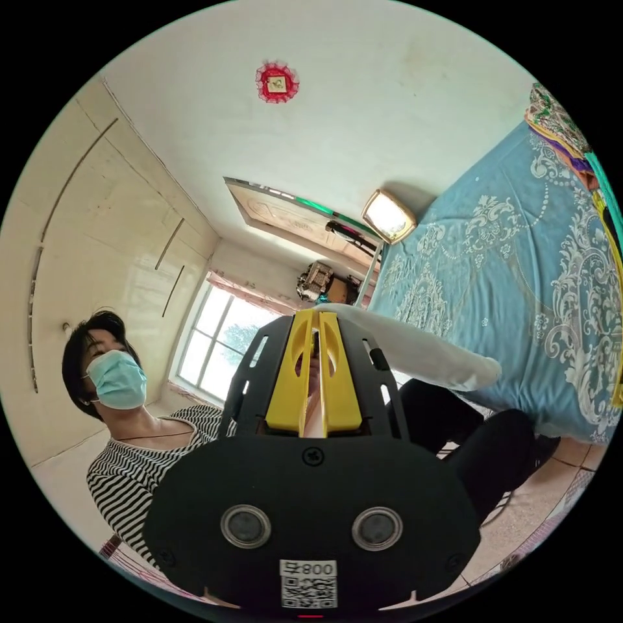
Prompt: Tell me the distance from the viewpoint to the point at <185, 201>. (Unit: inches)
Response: 83.5 in

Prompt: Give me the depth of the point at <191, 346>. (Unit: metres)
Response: 3.847 m

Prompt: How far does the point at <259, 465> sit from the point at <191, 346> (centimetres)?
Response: 488.0 cm

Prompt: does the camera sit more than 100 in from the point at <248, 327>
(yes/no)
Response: yes

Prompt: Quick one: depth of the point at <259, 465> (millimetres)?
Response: 41 mm

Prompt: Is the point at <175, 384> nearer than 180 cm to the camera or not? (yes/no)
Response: no

